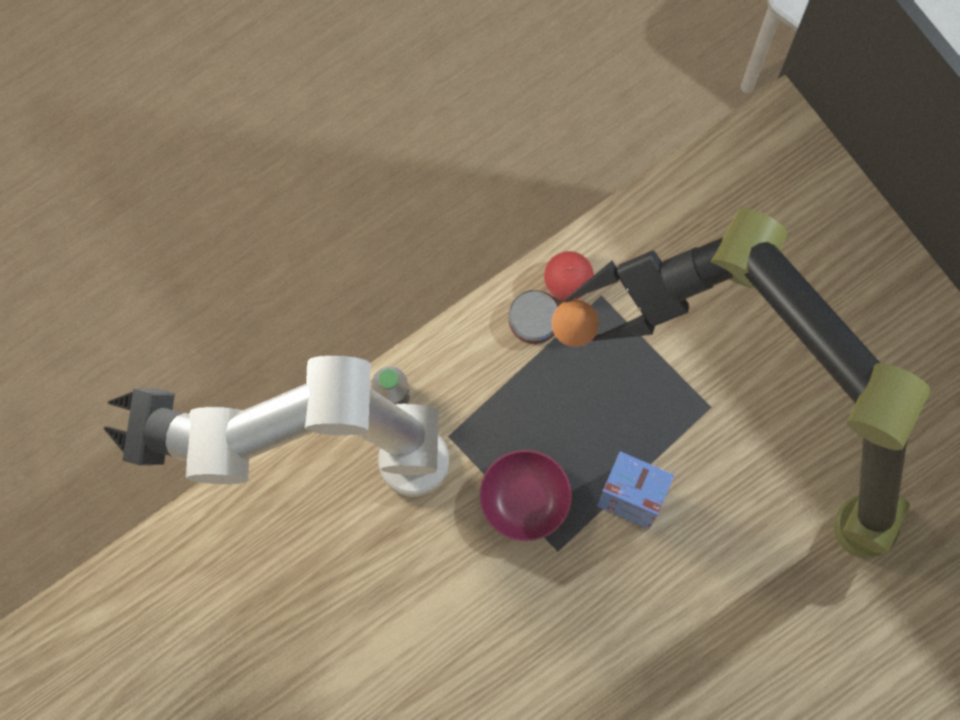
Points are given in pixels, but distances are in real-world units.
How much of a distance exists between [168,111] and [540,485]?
1.47 metres

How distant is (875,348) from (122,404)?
1220 mm

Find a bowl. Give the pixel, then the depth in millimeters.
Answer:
(525,495), 3160 millimeters

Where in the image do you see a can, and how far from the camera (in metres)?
[532, 316], 3.195 metres

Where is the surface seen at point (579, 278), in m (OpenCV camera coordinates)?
(0.160, -0.131, 3.172)

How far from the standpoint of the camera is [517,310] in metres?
3.20

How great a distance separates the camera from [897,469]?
105.69 inches

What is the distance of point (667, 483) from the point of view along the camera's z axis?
9.887 ft

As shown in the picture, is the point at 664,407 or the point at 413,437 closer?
the point at 413,437

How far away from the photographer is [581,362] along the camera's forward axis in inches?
126.52

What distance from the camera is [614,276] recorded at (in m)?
2.77

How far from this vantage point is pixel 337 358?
2.66 meters

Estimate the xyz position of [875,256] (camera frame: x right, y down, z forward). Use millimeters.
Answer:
(651, -170, 3253)

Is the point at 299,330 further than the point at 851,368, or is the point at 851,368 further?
the point at 299,330

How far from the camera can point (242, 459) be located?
106.81 inches

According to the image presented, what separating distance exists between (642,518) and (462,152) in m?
1.32

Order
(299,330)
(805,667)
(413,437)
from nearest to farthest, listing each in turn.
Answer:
(413,437) < (805,667) < (299,330)

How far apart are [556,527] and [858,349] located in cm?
75.1

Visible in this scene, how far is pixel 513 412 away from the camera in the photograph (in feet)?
10.48
